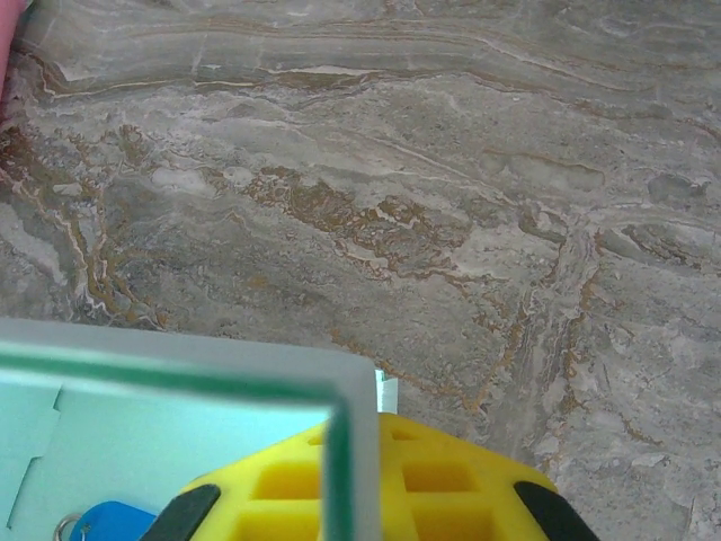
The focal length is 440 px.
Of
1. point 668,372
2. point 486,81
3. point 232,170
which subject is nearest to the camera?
point 668,372

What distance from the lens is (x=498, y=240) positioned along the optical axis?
0.229 metres

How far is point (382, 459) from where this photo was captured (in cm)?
7.1

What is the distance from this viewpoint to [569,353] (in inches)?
8.07

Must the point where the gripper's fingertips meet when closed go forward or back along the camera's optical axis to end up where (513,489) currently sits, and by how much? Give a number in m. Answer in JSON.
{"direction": "back", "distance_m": 0.032}

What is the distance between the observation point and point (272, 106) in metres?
0.265

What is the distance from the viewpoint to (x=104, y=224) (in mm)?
232

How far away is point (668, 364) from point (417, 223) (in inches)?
5.36

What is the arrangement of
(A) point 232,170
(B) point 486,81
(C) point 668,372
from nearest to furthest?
(C) point 668,372 < (A) point 232,170 < (B) point 486,81

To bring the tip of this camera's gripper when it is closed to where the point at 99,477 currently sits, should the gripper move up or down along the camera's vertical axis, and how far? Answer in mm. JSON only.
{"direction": "down", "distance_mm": 48}

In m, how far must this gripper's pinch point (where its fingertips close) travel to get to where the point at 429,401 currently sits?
0.109

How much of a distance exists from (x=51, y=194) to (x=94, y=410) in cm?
12.9

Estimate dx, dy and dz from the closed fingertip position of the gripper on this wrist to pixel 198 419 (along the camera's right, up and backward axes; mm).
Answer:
(-69, -27, -89)

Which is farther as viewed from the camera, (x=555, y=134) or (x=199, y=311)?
(x=555, y=134)

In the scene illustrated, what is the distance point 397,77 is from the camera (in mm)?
276

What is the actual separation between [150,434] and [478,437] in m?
0.138

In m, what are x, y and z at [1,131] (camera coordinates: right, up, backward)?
(-0.213, 0.082, -0.257)

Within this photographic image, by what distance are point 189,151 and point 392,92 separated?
126mm

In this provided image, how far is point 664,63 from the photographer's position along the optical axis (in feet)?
0.923

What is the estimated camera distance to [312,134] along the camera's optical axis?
257 mm

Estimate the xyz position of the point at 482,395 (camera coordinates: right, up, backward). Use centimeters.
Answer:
(5.4, -5.6, -19.7)

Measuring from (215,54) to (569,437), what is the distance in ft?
0.975

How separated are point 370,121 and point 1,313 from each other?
0.710 ft

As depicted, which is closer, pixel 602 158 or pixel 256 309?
pixel 256 309

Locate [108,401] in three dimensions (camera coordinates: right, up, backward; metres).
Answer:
(-0.107, -0.055, -0.185)

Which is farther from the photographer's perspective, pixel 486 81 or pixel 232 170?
pixel 486 81

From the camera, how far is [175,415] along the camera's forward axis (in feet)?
0.600
